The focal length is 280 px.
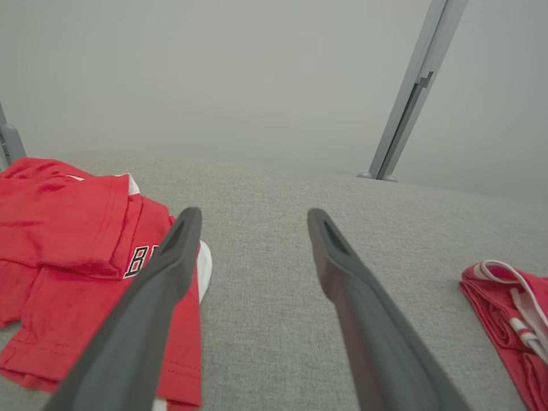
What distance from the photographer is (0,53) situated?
0.58 meters

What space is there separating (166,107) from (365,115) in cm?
47.2

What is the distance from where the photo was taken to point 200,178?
1.213ft

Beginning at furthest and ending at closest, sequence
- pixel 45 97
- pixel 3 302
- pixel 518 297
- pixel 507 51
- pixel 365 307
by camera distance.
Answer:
1. pixel 45 97
2. pixel 507 51
3. pixel 518 297
4. pixel 3 302
5. pixel 365 307

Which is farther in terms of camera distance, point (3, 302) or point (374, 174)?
point (374, 174)

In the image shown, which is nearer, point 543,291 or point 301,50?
point 543,291

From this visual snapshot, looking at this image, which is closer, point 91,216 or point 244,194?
point 91,216

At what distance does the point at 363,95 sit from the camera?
2.083 feet

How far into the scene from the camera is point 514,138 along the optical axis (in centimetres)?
68.1

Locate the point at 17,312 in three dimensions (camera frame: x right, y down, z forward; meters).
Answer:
(-0.167, 0.070, 0.172)

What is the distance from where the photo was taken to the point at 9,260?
18.2cm

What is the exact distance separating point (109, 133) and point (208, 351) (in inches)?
27.45

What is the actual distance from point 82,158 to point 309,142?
0.49 metres

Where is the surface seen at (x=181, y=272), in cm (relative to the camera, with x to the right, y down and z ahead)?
(-2.6, 1.9, 7.7)

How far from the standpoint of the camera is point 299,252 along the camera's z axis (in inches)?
10.46

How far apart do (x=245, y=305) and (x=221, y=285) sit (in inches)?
1.04

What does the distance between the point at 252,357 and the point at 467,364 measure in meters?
0.15

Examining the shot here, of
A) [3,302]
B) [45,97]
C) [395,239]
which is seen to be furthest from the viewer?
[45,97]

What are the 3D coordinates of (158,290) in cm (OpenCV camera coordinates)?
(-2.9, 2.1, 6.9)

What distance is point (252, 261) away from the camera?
0.25 meters

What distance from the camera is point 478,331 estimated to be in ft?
0.73

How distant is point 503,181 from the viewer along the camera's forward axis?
0.75m

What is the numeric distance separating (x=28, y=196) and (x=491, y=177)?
0.94 metres
